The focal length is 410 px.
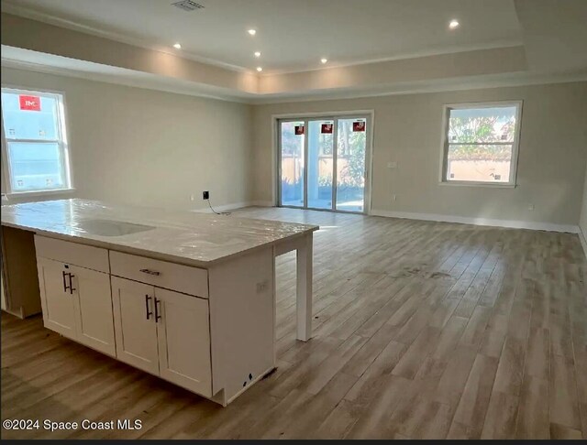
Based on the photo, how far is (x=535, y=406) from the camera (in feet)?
7.18

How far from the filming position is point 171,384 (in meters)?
2.37

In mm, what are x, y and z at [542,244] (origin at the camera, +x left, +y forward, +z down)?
(-3601, 5859, 312)

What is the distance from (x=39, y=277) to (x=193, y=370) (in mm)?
1464

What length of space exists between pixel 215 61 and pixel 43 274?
526 cm

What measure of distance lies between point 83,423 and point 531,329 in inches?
122

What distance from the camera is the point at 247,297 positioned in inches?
88.0

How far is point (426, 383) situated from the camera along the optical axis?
2.40 m

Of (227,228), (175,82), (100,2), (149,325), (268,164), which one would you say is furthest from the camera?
(268,164)

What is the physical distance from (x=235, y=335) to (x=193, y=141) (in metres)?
6.56

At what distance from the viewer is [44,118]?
5.87 meters

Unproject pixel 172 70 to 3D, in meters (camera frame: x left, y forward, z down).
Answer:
(1.91, 6.41, -2.40)

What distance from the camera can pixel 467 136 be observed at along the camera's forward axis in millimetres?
7391

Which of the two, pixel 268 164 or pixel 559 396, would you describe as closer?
pixel 559 396

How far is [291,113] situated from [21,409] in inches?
310

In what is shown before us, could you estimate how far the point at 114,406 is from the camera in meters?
2.16

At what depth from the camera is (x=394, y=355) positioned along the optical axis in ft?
8.94

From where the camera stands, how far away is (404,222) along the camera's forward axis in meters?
7.64

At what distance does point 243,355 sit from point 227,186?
7.20 m

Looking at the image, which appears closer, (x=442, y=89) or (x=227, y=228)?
(x=227, y=228)

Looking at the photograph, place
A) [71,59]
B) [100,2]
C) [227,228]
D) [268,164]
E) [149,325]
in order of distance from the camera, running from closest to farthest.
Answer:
[149,325], [227,228], [100,2], [71,59], [268,164]

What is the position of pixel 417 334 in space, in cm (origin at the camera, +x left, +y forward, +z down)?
(-93, 303, 84)

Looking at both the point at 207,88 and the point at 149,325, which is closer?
the point at 149,325
